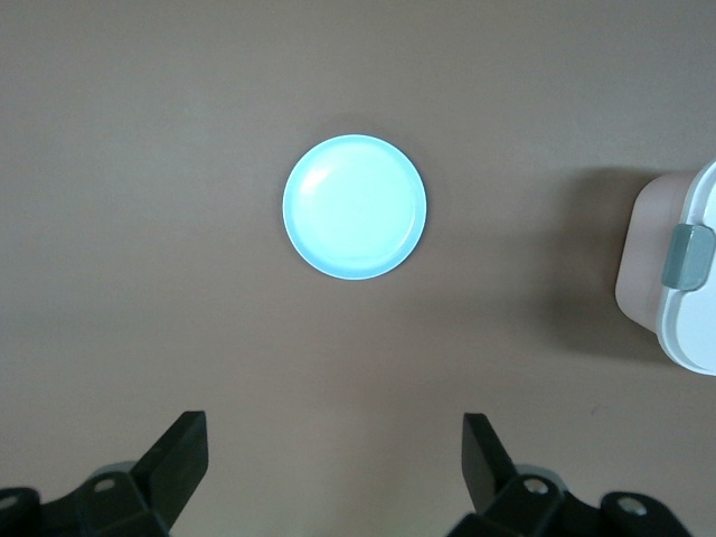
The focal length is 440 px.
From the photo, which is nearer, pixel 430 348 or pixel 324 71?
pixel 324 71

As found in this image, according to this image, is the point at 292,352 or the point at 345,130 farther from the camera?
the point at 292,352

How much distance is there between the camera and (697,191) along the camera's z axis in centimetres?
42.1

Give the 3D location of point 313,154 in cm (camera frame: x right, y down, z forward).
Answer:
(-6.1, -15.0, 55.1)

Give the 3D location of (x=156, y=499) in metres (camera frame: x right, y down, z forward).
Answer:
(-0.055, 0.061, 0.116)

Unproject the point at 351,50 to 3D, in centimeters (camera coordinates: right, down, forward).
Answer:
(-1.2, -28.0, 54.2)

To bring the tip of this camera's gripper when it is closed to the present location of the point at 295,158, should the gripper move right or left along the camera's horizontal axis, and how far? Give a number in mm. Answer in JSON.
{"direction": "left", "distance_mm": 75}

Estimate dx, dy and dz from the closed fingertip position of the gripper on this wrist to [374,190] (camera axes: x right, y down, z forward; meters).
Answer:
(0.027, -0.169, 0.400)

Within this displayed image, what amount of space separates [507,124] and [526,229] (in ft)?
0.454

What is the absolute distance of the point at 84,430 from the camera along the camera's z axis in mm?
640

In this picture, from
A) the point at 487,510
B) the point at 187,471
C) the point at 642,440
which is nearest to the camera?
the point at 487,510

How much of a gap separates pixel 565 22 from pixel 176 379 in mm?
703

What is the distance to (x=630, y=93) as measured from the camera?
0.543m

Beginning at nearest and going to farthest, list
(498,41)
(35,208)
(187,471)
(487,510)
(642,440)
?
(487,510) < (187,471) < (498,41) < (35,208) < (642,440)

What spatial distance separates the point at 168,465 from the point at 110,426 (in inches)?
24.90

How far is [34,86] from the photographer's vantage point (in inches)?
21.92

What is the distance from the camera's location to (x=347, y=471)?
25.31 inches

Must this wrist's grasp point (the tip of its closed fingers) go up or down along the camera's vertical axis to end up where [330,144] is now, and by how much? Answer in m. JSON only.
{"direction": "up", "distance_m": 0.225}

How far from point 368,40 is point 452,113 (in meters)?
0.139

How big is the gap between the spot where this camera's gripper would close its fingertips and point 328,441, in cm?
50.7

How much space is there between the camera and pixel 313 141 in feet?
1.843

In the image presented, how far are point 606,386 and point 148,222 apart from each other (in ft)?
2.225

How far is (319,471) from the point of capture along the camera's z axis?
0.644 metres

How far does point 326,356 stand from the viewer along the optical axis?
612 mm

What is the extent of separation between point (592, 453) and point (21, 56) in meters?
0.946

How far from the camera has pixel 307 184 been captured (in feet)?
1.842

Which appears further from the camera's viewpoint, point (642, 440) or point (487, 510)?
point (642, 440)
